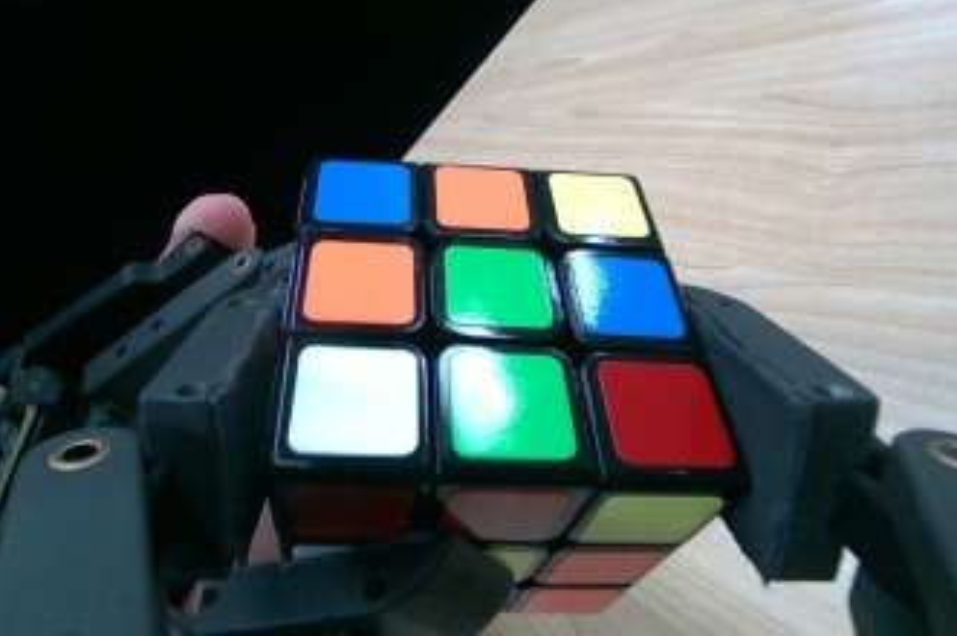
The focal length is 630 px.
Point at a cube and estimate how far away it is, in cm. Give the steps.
Position in the image: (492, 290)
Edges: (282, 374), (721, 402)
Apparent span = sqrt((721 - 282)^2 + (402 - 374)^2) = 440 px
Physical span ≈ 5.6 cm
Distance = focal length * physical span / apparent span = 630 * 5.6 / 440 = 8.0 cm
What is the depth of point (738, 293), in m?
0.225
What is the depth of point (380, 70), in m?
1.108
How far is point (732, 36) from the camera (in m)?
0.327
